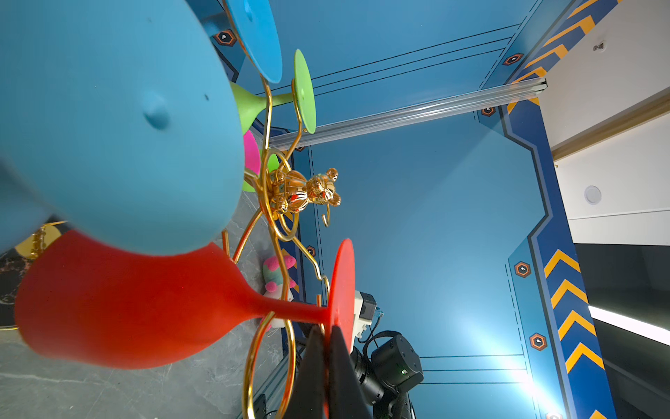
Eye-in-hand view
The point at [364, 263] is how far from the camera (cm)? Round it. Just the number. 83
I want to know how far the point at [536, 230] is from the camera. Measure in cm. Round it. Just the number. 73
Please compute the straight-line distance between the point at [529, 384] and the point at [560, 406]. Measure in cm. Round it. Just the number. 8
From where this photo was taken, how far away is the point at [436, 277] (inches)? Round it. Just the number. 31
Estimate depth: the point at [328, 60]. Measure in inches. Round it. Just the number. 23
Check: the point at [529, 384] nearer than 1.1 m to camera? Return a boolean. True
